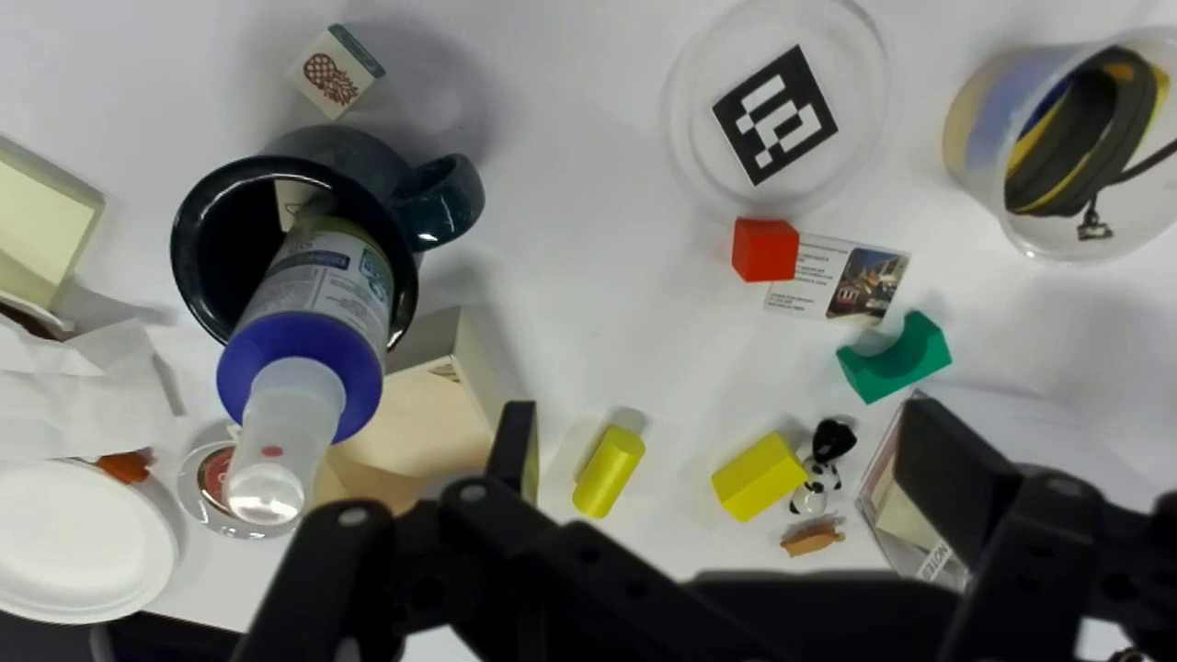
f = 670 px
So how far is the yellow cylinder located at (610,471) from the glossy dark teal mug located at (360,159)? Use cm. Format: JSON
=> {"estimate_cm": 25.9}
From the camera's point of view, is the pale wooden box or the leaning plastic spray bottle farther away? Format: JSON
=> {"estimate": "pale wooden box"}
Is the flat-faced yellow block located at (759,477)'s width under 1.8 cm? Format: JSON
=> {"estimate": false}
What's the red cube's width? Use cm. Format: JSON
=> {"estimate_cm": 3.8}
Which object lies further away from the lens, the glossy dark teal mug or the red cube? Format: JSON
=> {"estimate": "red cube"}
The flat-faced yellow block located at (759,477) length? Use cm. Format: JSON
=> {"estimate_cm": 6.3}
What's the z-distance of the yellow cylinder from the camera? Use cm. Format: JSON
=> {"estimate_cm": 46.2}
